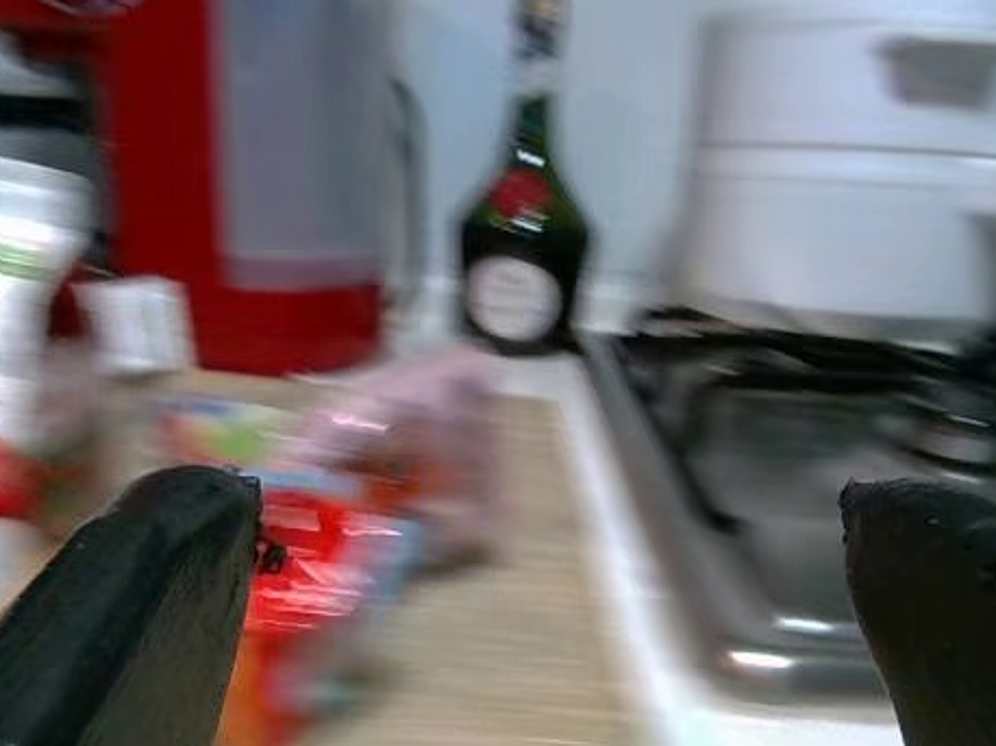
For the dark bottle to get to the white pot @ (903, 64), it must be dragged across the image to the right.
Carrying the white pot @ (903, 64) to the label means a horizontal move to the left in the frame.
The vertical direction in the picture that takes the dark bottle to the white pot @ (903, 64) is up.
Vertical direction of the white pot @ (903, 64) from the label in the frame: up
